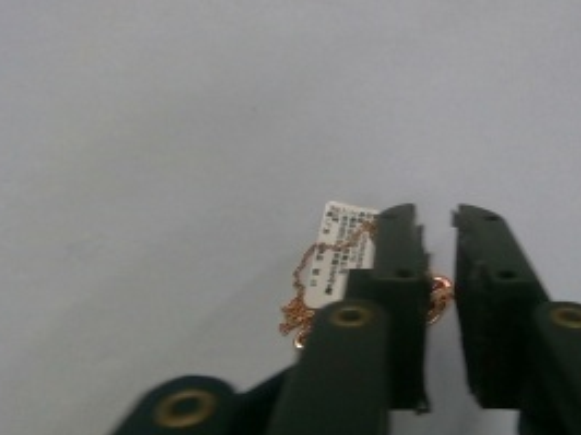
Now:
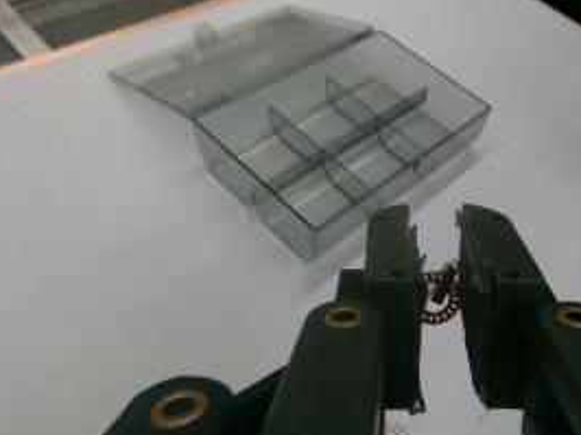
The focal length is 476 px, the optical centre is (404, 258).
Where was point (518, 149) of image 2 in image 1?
out of view
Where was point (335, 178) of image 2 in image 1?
out of view
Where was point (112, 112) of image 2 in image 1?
out of view
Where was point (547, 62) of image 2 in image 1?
out of view
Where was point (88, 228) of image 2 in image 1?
out of view
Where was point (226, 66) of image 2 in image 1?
out of view
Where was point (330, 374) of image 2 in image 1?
on the gripper
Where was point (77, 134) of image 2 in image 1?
out of view
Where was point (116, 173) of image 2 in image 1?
out of view
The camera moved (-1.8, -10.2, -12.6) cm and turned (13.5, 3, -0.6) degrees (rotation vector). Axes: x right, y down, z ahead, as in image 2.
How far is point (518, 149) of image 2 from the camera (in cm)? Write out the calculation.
Match in image 1: out of view, so can't triangulate
Depth ~ 41.7 cm
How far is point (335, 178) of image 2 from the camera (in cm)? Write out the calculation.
Match in image 1: out of view, so can't triangulate
Depth ~ 36.1 cm
